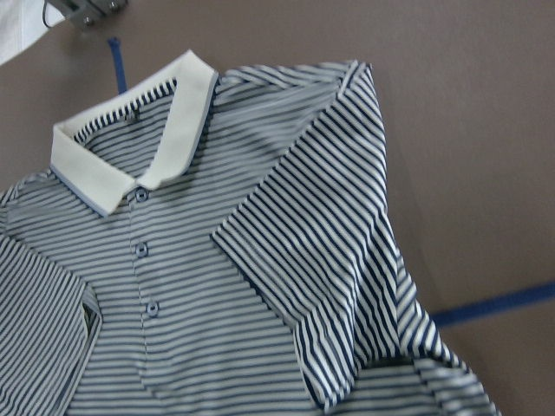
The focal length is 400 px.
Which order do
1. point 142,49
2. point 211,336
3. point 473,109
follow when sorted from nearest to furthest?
1. point 473,109
2. point 211,336
3. point 142,49

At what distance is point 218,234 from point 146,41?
217 mm

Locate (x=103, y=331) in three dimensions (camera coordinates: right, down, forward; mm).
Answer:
(-148, 106, 339)

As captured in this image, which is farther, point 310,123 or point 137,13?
point 137,13

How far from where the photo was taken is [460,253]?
260mm

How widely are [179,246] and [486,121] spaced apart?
0.247 meters

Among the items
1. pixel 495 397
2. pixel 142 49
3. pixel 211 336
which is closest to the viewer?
pixel 495 397

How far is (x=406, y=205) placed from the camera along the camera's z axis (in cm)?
27.9

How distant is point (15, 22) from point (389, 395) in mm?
768

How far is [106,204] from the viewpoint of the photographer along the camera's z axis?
0.357 meters

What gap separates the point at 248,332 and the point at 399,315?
0.365ft

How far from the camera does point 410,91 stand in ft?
0.962

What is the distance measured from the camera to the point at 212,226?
1.070ft

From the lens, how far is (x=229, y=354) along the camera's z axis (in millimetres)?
296

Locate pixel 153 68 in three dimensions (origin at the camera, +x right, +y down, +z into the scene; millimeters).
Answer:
(-120, -133, 385)

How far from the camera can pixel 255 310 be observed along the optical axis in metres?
0.299

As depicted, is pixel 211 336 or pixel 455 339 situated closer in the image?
pixel 455 339

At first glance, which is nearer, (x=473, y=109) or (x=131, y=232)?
(x=473, y=109)

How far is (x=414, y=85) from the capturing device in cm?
29.3

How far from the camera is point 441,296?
259 millimetres

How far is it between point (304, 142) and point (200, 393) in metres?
0.202

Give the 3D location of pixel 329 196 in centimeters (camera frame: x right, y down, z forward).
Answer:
(3.7, -0.7, 28.8)

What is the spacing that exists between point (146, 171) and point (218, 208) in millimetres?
80
